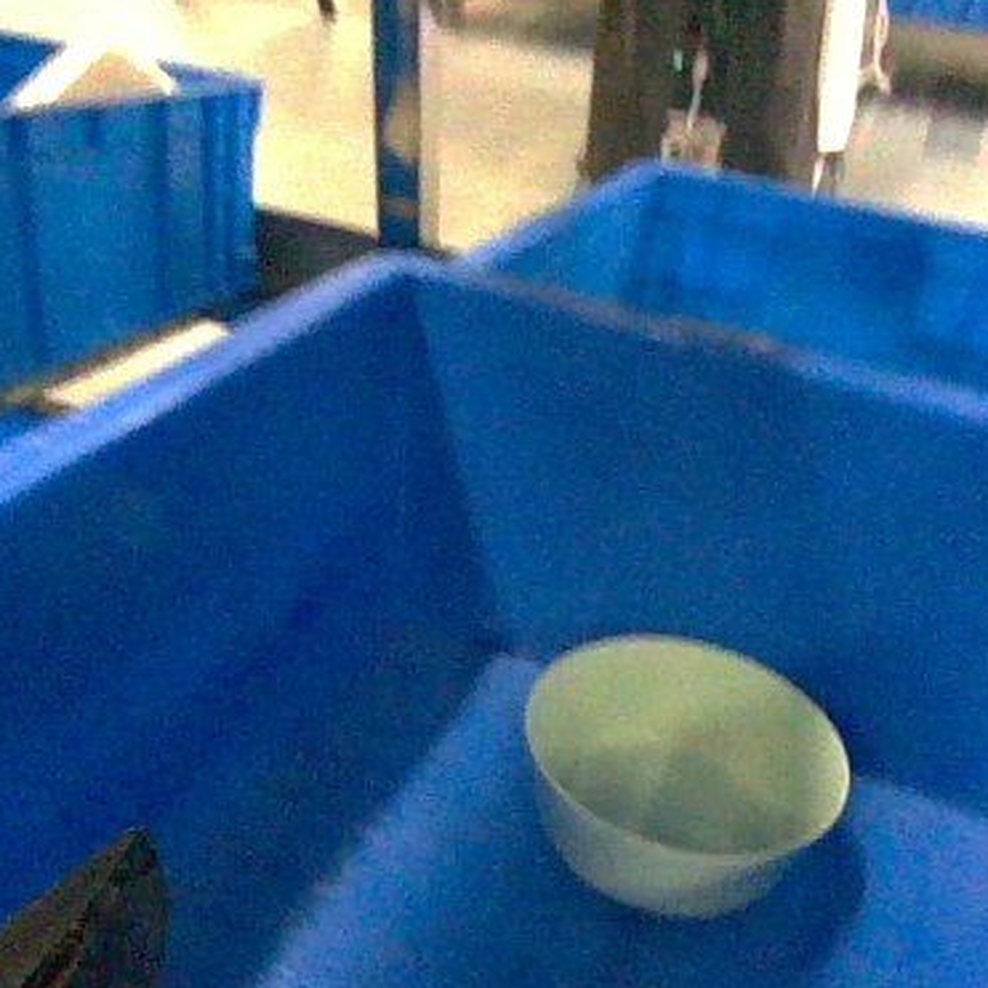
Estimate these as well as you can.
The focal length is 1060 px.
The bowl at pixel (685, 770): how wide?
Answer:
11.8 cm
